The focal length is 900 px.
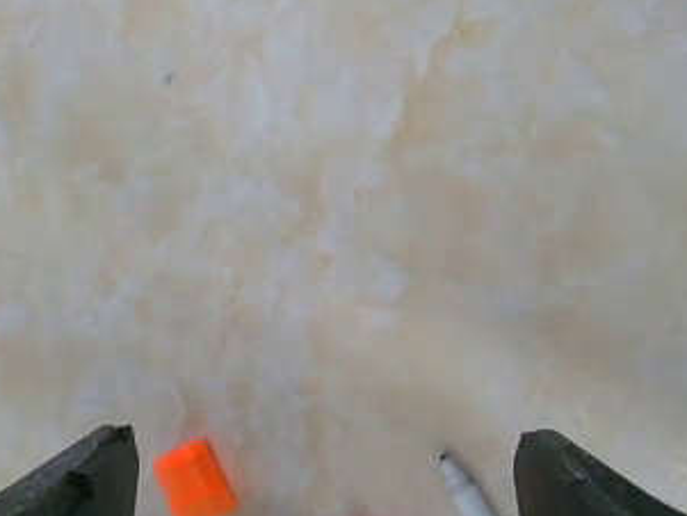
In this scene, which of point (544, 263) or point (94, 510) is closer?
point (94, 510)

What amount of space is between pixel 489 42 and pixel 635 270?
87mm

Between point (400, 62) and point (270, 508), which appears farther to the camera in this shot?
point (270, 508)

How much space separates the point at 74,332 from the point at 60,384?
25 millimetres

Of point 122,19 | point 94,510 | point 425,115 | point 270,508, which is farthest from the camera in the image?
point 122,19

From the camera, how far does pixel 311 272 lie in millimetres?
327

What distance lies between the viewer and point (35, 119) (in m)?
0.393

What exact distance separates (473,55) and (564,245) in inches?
2.72

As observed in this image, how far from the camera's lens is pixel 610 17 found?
278mm

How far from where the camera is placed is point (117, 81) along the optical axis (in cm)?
37.0

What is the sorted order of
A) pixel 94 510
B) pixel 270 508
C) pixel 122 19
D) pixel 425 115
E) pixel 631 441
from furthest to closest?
1. pixel 122 19
2. pixel 270 508
3. pixel 425 115
4. pixel 631 441
5. pixel 94 510

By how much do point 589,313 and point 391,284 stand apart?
69 millimetres

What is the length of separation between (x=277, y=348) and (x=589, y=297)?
11.8cm

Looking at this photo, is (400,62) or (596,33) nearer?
(596,33)

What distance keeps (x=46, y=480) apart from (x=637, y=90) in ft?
0.707

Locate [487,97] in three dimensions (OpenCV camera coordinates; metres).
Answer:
(0.047, -0.052, 0.296)

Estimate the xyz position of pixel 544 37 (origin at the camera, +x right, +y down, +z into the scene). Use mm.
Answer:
(63, -69, 287)

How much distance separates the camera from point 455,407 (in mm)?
301

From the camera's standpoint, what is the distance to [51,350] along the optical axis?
390 millimetres

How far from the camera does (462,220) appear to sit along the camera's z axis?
30.0 centimetres

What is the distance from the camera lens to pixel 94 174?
14.84 inches

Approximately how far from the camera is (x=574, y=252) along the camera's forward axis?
0.282m

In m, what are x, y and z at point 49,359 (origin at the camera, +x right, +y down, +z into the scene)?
(-0.129, 0.045, 0.391)
